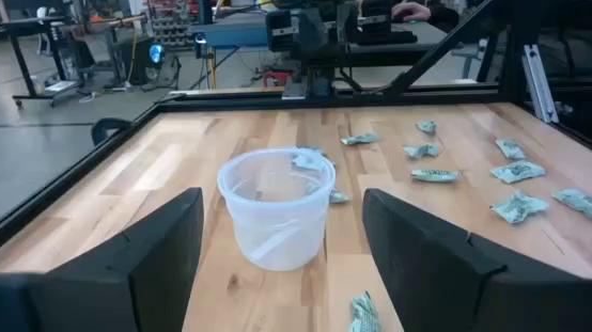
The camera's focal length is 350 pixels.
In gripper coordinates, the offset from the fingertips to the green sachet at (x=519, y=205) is 22.4 cm right, 9.9 cm down and 16.9 cm forward.
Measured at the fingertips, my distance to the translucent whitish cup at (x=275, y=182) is 16.8 cm.
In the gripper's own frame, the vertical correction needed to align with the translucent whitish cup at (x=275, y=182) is 6.8 cm down.
